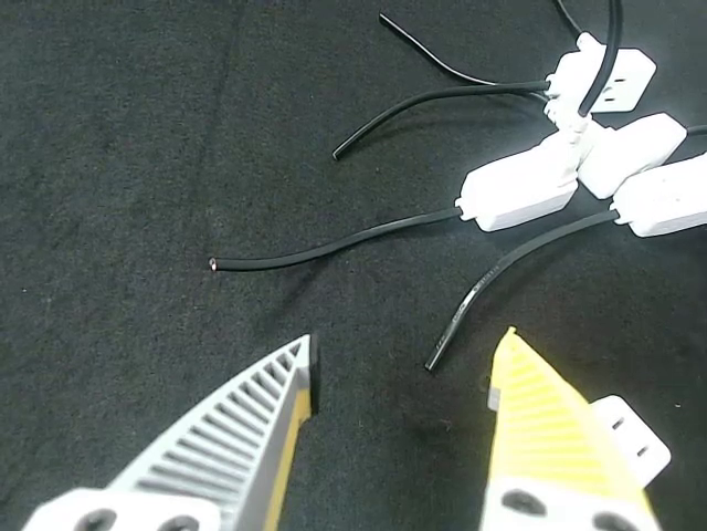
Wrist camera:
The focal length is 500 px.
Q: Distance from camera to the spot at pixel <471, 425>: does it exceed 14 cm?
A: yes
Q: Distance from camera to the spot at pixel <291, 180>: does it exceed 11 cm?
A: yes
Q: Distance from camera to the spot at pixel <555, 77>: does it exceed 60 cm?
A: no
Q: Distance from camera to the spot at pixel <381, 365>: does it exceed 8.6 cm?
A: yes
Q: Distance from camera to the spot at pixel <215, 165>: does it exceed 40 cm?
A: no
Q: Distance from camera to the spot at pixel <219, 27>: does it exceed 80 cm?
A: no
